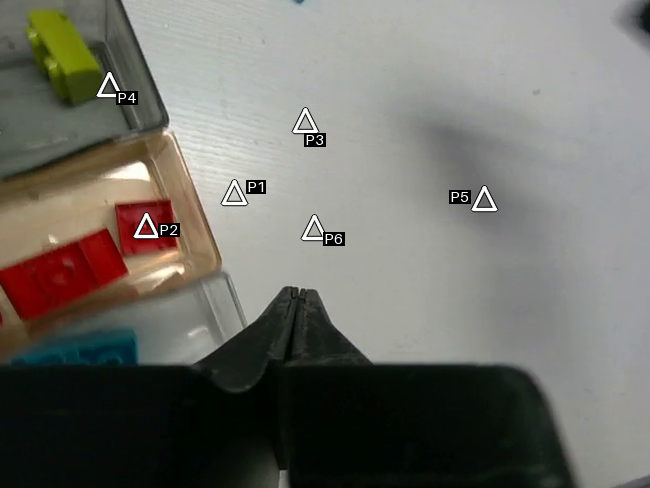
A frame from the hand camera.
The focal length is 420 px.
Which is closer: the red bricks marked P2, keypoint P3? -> The red bricks marked P2.
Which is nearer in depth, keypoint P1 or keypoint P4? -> Keypoint P4.
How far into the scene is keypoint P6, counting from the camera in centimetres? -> Approximately 33 cm.
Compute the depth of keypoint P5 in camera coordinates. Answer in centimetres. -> Approximately 42 cm.
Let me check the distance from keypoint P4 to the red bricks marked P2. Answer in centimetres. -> Approximately 9 cm.
